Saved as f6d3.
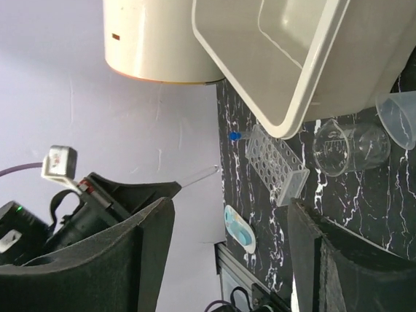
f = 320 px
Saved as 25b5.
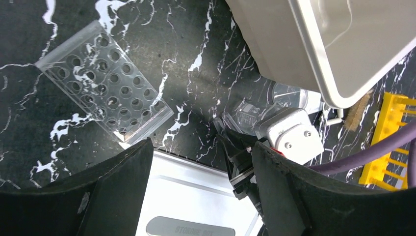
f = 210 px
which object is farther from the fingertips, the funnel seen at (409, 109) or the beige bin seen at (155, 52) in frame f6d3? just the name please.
the beige bin
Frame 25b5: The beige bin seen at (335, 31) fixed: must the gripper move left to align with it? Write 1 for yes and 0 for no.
0
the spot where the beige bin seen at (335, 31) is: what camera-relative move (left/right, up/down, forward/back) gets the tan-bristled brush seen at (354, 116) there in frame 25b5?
96 millimetres left, 142 millimetres up and 91 millimetres back
